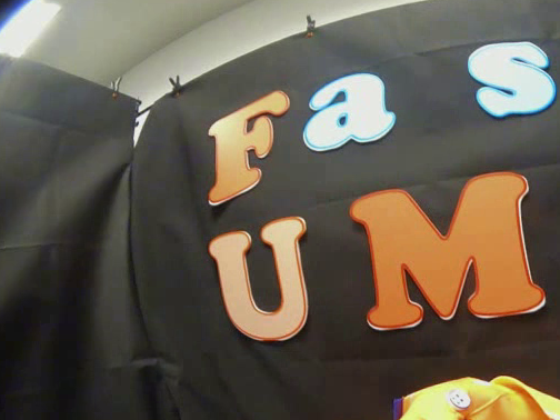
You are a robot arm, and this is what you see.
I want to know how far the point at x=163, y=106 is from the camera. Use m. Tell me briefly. The point at x=163, y=106 sits 1.387 metres from the camera.
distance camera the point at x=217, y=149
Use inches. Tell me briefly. The distance between the lens and the point at x=217, y=149 is 45.5 inches.
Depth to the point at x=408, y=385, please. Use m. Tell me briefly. The z-distance from the camera to the point at x=408, y=385 is 0.642 metres.
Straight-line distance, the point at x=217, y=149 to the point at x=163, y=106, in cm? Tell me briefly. Taking depth into account, the point at x=217, y=149 and the point at x=163, y=106 are 46.1 centimetres apart.
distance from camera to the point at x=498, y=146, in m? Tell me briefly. The depth of the point at x=498, y=146 is 0.661 metres.
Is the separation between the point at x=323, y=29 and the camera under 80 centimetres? No
